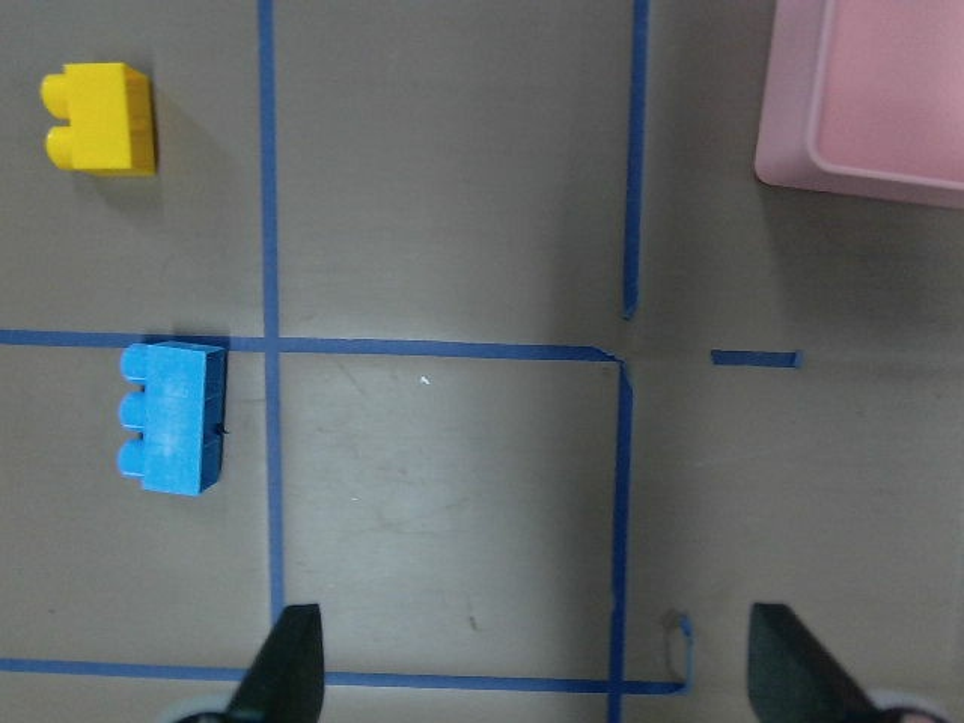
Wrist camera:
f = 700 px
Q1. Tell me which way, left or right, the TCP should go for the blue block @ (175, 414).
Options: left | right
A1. left

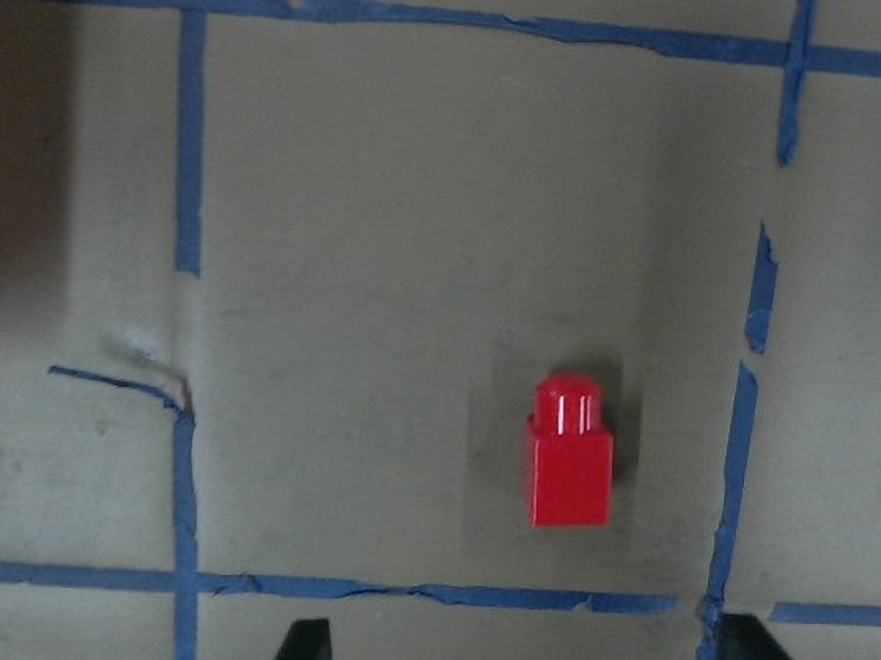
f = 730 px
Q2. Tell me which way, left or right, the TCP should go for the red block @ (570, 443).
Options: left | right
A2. right

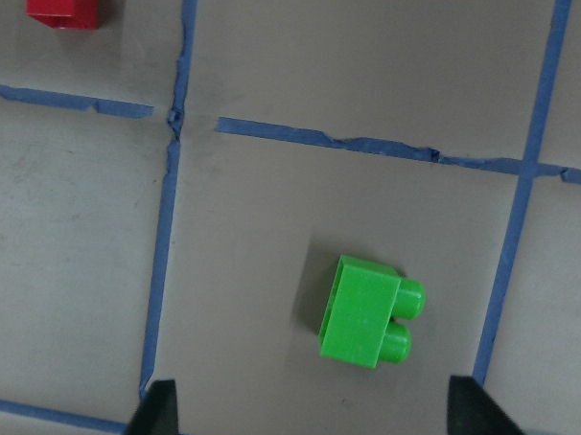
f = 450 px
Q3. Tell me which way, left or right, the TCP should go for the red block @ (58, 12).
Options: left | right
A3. left

